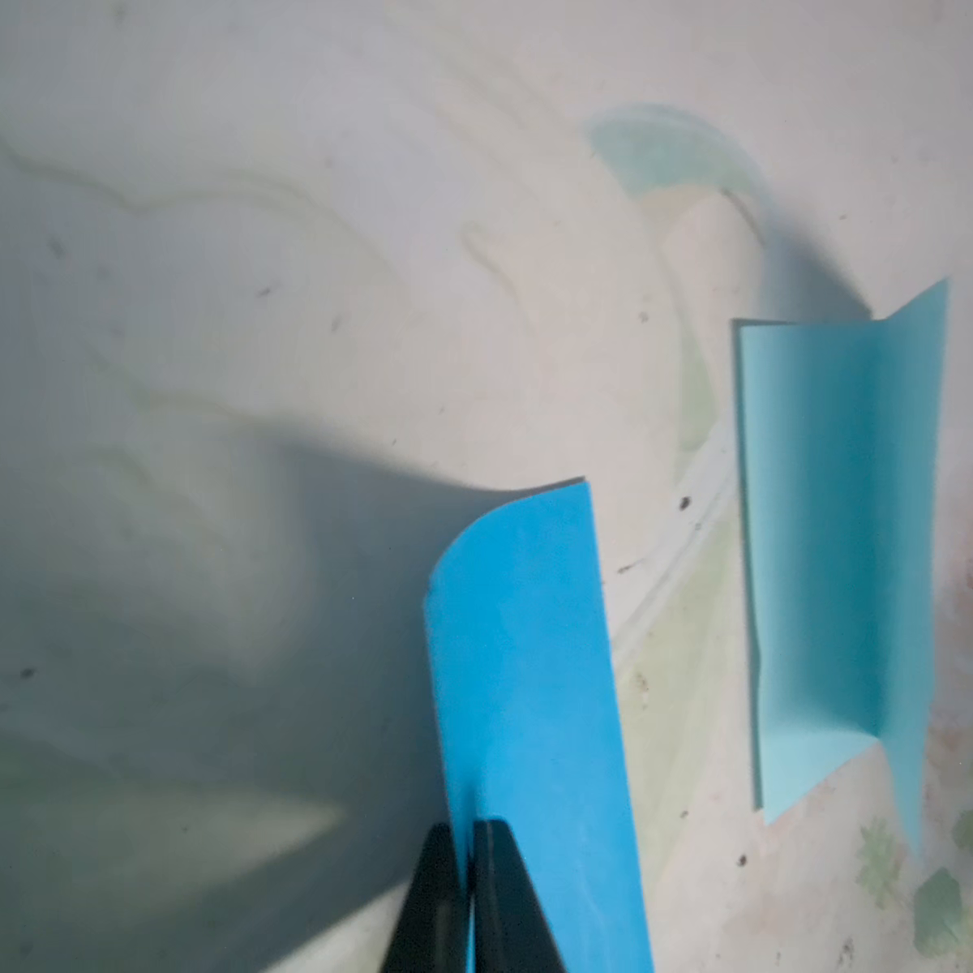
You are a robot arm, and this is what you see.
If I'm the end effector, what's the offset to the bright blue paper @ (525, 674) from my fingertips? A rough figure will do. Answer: Right: 0.01m; up: 0.02m; forward: 0.01m
